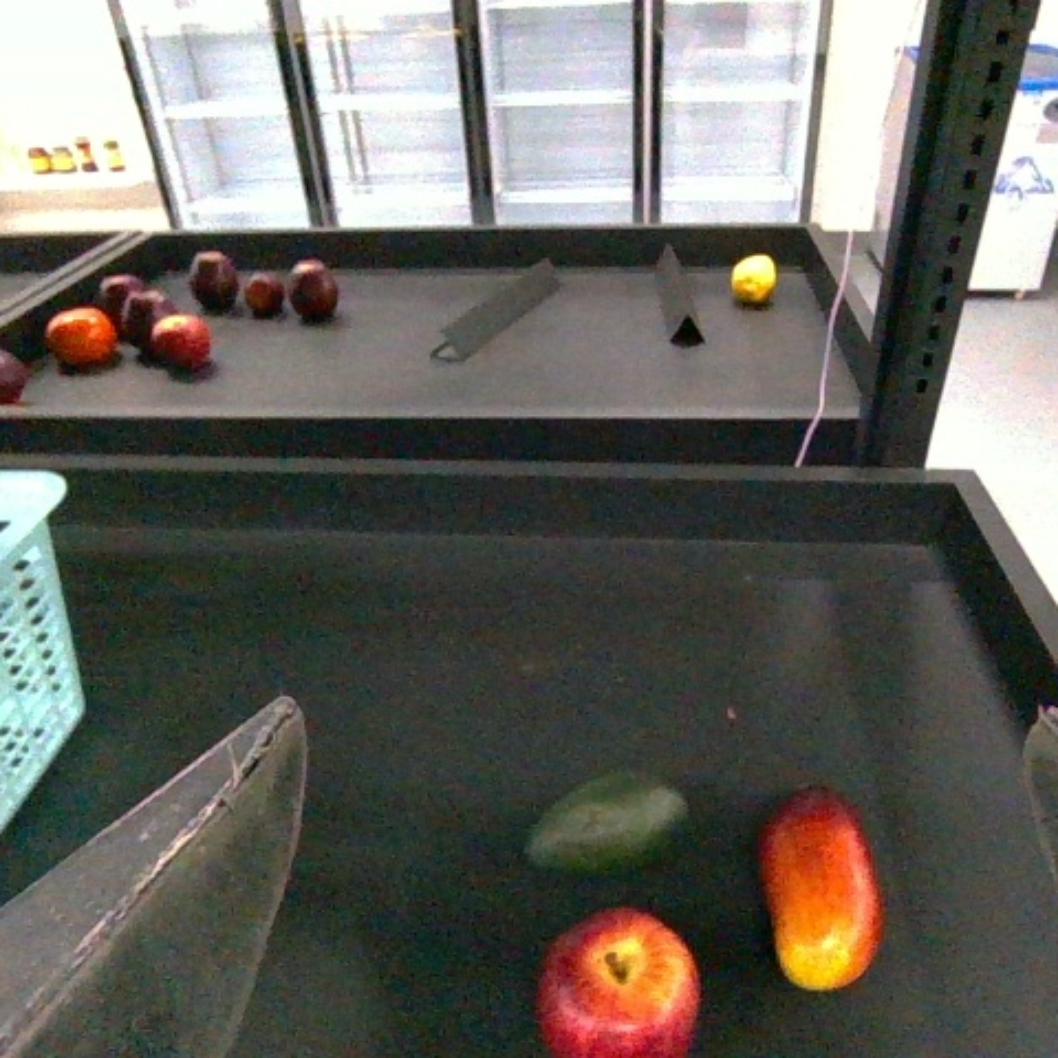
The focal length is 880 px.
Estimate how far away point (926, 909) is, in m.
0.508
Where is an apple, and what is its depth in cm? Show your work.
Position in the image: (616, 984)
Opposite edges: (541, 983), (699, 983)
Apparent size = 699 - 541 = 158 px
Physical size ≈ 7.7 cm
Distance = focal length * physical size / apparent size = 880 * 7.7 / 158 = 42.9 cm
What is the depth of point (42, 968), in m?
0.061
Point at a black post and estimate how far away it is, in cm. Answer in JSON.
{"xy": [922, 219], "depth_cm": 70.2}
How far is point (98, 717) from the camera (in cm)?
63.9
